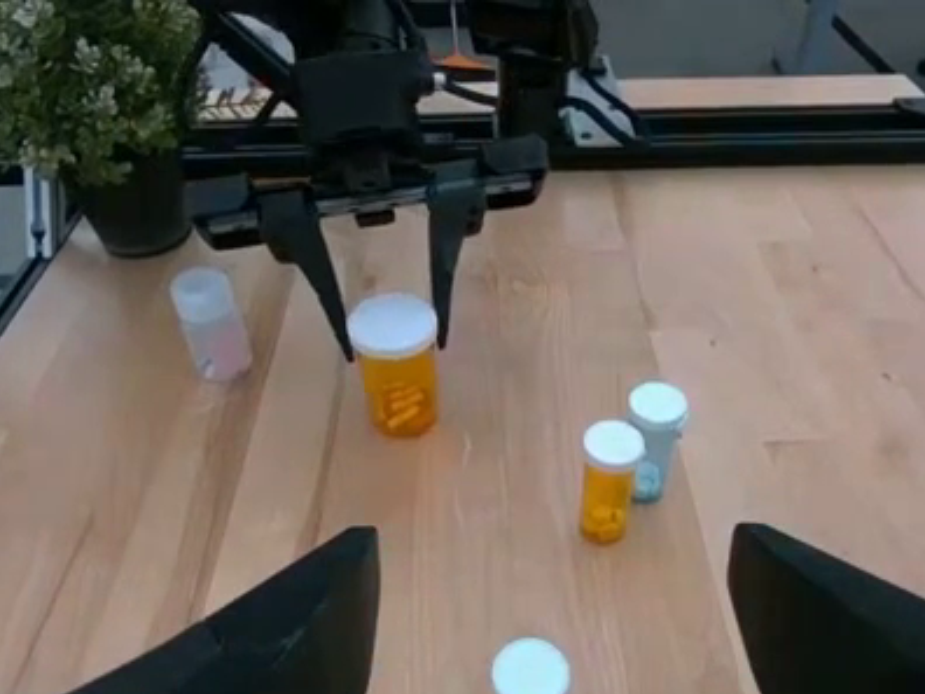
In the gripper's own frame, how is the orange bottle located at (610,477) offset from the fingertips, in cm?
Right: 4.6cm, down: 8.1cm, forward: 20.4cm

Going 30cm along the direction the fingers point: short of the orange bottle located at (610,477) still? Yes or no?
No

